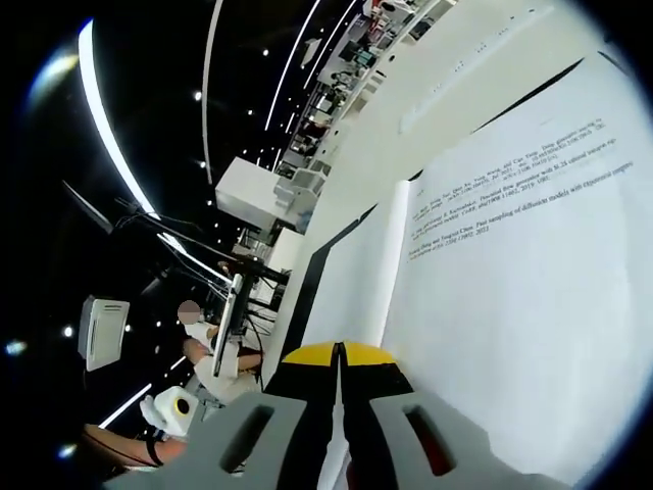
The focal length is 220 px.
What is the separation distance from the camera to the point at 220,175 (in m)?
4.135

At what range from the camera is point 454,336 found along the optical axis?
2.69 inches

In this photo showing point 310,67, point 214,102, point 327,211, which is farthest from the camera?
point 310,67

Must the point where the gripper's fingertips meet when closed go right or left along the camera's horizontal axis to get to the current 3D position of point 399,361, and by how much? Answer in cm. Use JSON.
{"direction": "right", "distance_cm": 2.7}

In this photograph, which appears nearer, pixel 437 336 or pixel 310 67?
pixel 437 336

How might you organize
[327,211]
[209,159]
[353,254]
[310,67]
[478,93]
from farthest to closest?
[310,67]
[209,159]
[327,211]
[353,254]
[478,93]

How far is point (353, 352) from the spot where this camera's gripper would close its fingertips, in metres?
0.034

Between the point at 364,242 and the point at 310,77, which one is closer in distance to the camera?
the point at 364,242

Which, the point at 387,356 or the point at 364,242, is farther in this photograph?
the point at 364,242

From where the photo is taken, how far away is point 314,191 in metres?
3.352

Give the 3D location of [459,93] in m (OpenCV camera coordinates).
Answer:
(0.120, -0.150, 0.140)

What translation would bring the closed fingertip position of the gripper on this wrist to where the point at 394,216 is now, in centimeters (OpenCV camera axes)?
(3.9, -8.5, 2.5)

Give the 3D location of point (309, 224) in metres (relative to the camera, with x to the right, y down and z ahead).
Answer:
(-0.075, -0.075, 0.636)

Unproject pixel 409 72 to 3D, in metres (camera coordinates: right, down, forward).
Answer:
(0.166, -0.393, 0.337)

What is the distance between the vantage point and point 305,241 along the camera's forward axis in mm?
579

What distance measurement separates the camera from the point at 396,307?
0.110 metres

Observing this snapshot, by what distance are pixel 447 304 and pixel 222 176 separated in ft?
16.743

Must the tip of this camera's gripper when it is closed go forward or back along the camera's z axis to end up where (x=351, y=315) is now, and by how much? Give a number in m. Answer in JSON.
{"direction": "forward", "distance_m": 0.037}

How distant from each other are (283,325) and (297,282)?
3.80 inches

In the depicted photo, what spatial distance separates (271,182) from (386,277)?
4.741 meters

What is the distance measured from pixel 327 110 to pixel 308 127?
2.135 feet

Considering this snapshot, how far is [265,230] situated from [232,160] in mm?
1852

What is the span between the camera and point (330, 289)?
0.243 metres

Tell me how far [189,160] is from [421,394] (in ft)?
13.544

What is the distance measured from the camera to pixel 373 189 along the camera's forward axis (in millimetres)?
255

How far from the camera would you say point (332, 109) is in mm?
4441

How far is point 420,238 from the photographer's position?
11.3cm
